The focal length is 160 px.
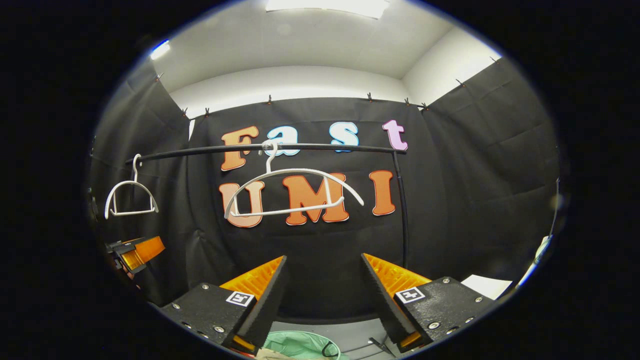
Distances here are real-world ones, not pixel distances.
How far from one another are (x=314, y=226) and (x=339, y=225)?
146 mm

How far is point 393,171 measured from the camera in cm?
102.6

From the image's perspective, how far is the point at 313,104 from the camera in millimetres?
1143

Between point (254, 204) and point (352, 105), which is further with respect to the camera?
point (352, 105)

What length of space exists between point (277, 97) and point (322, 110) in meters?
0.850

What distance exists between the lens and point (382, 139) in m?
1.106

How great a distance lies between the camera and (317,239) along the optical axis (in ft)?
2.818

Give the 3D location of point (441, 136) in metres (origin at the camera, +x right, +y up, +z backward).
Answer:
(1.044, 0.459, -1.041)

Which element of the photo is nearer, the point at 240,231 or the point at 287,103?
the point at 240,231

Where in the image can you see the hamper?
(300, 345)

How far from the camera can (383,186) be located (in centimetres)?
97.5

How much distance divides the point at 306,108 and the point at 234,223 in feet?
3.485

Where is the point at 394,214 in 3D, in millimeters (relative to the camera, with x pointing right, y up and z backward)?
(464, -220, -918)

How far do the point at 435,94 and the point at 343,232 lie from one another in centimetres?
214.5

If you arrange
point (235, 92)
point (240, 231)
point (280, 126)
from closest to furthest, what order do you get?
1. point (240, 231)
2. point (280, 126)
3. point (235, 92)

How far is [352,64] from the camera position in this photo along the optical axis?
1.731 m

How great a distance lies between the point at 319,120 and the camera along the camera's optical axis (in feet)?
3.637

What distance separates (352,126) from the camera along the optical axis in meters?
1.120
